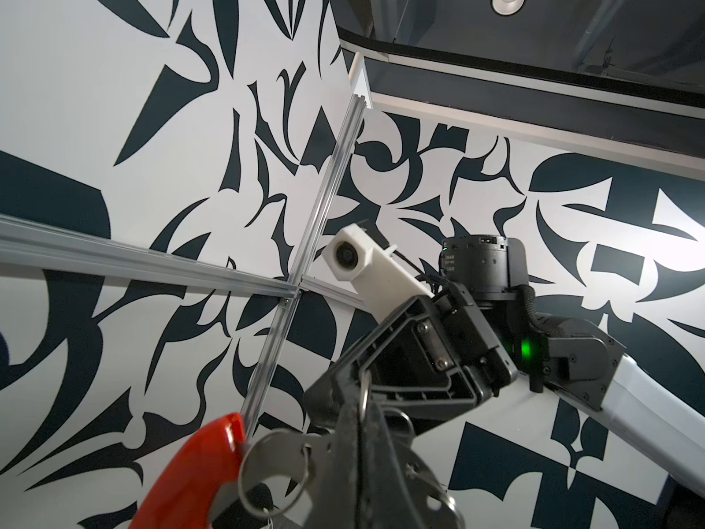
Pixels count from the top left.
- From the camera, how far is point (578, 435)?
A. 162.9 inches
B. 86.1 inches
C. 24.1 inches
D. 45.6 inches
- C.
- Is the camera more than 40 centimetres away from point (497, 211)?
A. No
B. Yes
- B.
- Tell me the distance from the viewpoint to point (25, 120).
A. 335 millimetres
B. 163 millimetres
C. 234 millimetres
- C.
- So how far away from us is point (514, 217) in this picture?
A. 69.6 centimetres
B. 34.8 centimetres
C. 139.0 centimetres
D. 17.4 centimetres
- A.
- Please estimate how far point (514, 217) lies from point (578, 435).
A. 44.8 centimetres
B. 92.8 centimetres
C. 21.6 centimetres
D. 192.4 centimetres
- A.
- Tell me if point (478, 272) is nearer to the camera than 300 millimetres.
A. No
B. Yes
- B.
